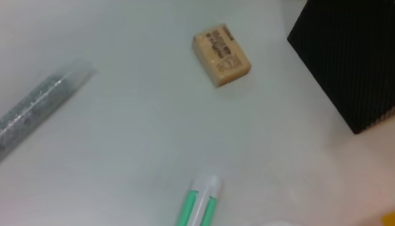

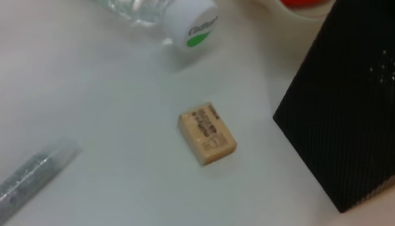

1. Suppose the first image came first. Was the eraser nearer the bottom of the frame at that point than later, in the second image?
No
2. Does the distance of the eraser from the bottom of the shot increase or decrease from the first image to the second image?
Decrease
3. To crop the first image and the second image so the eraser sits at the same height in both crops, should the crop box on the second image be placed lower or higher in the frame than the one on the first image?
Lower
